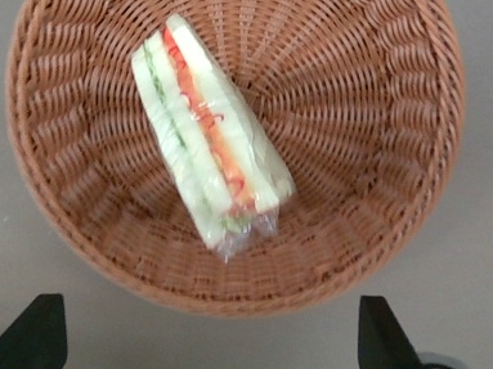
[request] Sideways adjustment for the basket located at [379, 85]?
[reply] right 10.3cm
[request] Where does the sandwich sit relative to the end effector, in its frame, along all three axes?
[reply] left 1.0cm; up 3.6cm; forward 12.2cm
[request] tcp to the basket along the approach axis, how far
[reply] roughly 20.3cm
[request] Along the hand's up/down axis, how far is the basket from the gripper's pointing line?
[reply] up 6.0cm
